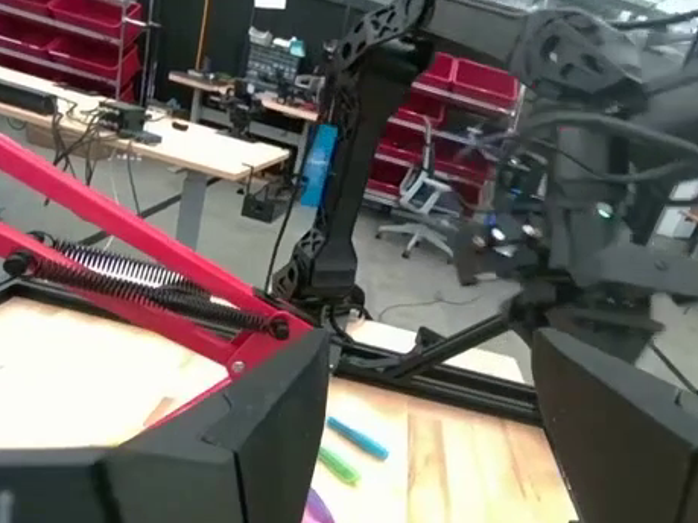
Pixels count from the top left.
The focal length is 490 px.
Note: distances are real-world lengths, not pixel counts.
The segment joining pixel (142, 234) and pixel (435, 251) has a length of 381.2 centimeters.
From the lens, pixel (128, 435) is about 49.0 centimeters away.
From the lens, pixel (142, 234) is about 22.1 centimeters away.
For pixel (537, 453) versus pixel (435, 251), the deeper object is pixel (435, 251).
